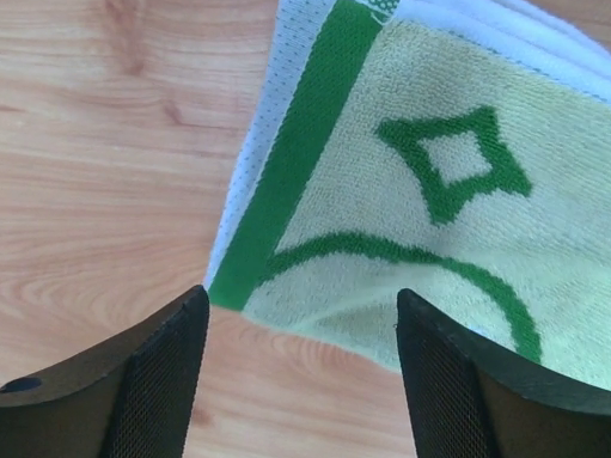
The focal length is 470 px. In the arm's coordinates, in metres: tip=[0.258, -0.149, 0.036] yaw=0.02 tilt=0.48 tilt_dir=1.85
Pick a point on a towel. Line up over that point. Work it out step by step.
Towel: at (448, 147)
Where the gripper would land: (308, 280)
Gap right in the image ≈ 0.042 m
Gap up in the image ≈ 0.048 m
Image right, in the arm's axes = (cos(yaw), sin(yaw)) = (cos(0.02), sin(0.02)) = (1.000, 0.020)
Image up, in the arm's axes = (-sin(yaw), cos(yaw)) = (-0.020, 1.000)
Move = gap right × image right + gap up × image up = 0.042 × (1.000, 0.020) + 0.048 × (-0.020, 1.000) = (0.041, 0.049) m
New position = tip + move = (0.258, -0.149) + (0.041, 0.049) = (0.299, -0.100) m
Distance to move = √(0.041² + 0.049²) = 0.064 m
Lined up before moving (within 0.02 m)? 0.064 ≥ 0.02, so no
